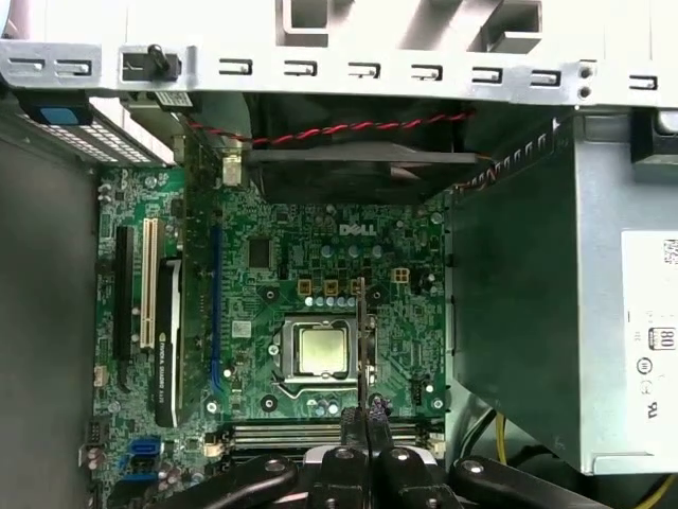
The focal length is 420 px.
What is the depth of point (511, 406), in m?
0.217
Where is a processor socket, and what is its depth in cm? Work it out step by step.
Location: (316, 352)
Edge pixels: (315, 315), (315, 383)
Size in the image = 383 − 315 = 68 px
Physical size ≈ 4.7 cm
Distance = focal length × physical size / size in the image = 420 × 4.7 / 68 = 29.0 cm
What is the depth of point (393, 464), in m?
0.106
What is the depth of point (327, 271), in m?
0.299
